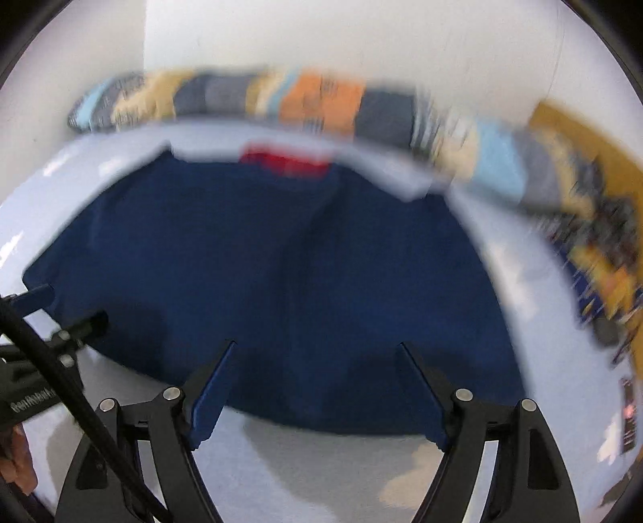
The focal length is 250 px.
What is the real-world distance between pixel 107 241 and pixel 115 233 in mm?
16

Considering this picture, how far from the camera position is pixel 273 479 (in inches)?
4.98

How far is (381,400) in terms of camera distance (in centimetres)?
16.8

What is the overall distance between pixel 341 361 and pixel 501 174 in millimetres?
521

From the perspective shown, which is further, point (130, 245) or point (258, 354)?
point (130, 245)

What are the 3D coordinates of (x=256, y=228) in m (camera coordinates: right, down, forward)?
(-0.065, -0.054, 0.260)

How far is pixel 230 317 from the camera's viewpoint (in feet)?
0.64

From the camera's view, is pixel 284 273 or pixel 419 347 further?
pixel 284 273

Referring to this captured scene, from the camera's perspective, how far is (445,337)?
20.6 cm

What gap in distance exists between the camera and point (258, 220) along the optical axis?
0.27m

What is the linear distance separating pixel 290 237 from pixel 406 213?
169 mm

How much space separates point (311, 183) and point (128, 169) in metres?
0.36

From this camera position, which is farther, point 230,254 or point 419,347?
point 230,254

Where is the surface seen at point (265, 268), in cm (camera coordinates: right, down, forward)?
(-4.7, -0.9, 23.2)

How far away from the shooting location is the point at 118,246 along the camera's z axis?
22.3 centimetres

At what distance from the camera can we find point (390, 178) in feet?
1.33

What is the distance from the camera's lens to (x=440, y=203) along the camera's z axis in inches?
12.51
